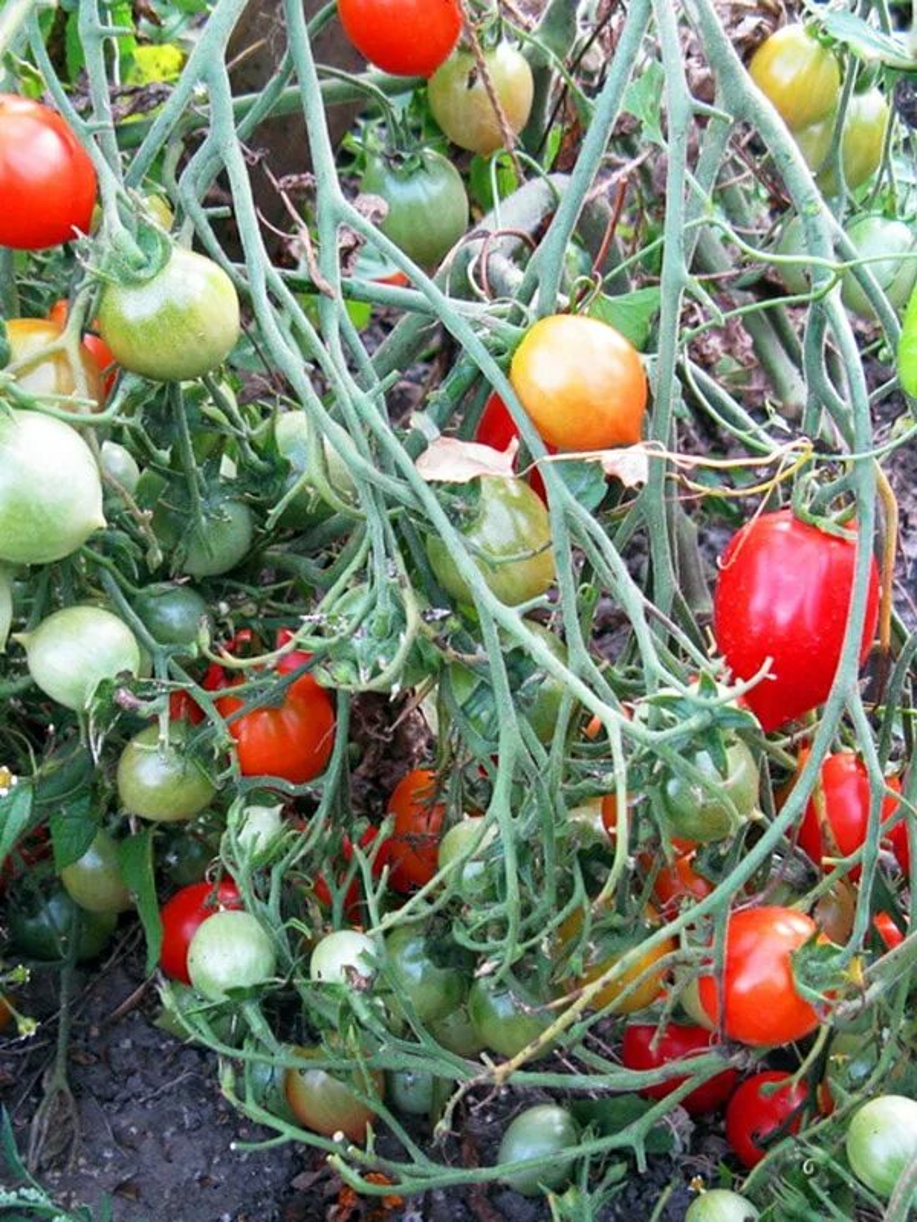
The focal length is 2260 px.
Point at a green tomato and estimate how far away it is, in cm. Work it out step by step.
Position in the image: (171, 320)
Edges: (106, 342), (237, 297)
Size in the image = √((237 - 106)² + (342 - 297)²) = 139 px
Physical size ≈ 4.5 cm
Depth = focal length · physical size / size in the image = 2260 · 4.5 / 139 = 73.2 cm
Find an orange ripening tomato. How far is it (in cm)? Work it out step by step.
Position in the image: (761, 978)
Edges: (754, 1045), (769, 906)
Size in the image = √((769 - 754)² + (1045 - 906)²) = 140 px
Physical size ≈ 4.9 cm
Depth = focal length · physical size / size in the image = 2260 · 4.9 / 140 = 79.1 cm
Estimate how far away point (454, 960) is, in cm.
82.4
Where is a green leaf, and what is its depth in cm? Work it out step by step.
Position in the image: (142, 888)
Edges: (135, 834), (153, 969)
Size in the image = √((153 - 135)² + (969 - 834)²) = 136 px
Physical size ≈ 5.3 cm
Depth = focal length · physical size / size in the image = 2260 · 5.3 / 136 = 88.1 cm
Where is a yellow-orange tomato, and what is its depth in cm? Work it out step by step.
Position in the image: (580, 384)
Edges: (532, 327), (633, 443)
Size in the image = √((633 - 532)² + (443 - 327)²) = 154 px
Physical size ≈ 5.0 cm
Depth = focal length · physical size / size in the image = 2260 · 5.0 / 154 = 73.4 cm
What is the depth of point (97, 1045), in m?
0.990
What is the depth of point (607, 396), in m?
0.735
